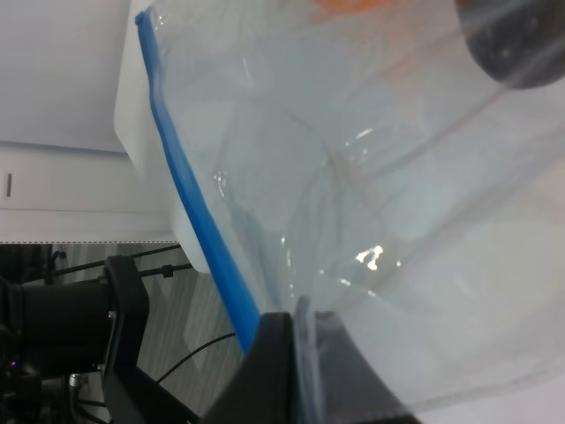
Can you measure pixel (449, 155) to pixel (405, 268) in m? 0.068 metres
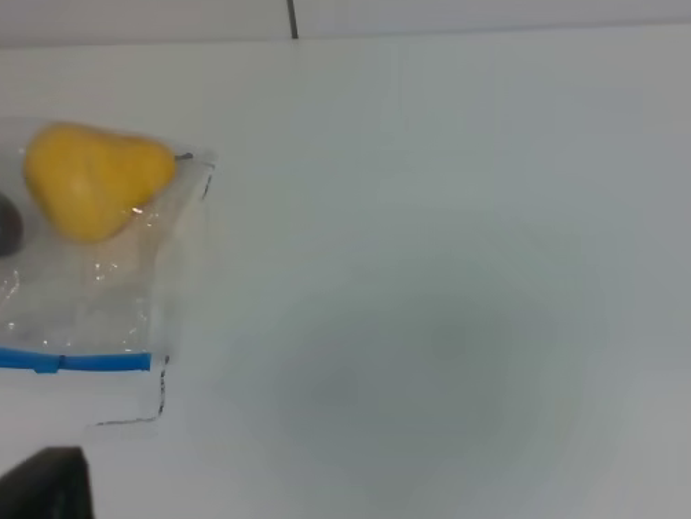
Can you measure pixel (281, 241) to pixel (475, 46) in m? 0.246 metres
